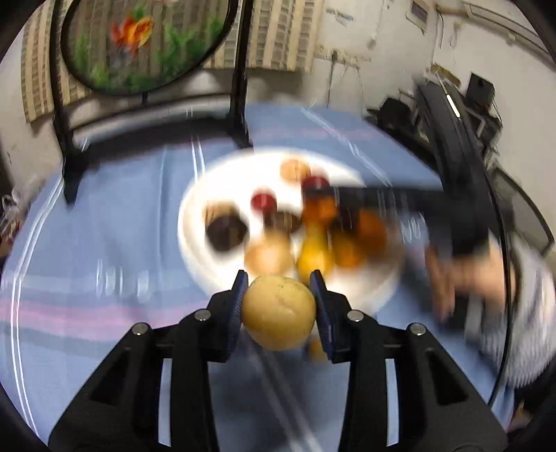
Estimate, in the real 3D scene, the distance from pixel (373, 112) to pixel (151, 154). (in inches) A rough figure will do. Reply in plain English.
=> I get 49 inches.
Quick check: how far is pixel (235, 127) from pixel (391, 174) in inches? A rough figure will do. Reply in plain English.
=> That's roughly 13 inches.
If I drew a straight line from pixel (331, 176) to pixel (334, 334), how long would it be in inches? A rough figure will do. Reply in plain English.
=> It's about 11 inches.
depth from camera for pixel (334, 334)
(in inches) A rough figure will do. Reply in plain English.
=> Approximately 3 inches.
From the camera, how far is pixel (151, 154) in inches? A rough figure will do. Reply in plain English.
=> Its depth is about 13 inches.
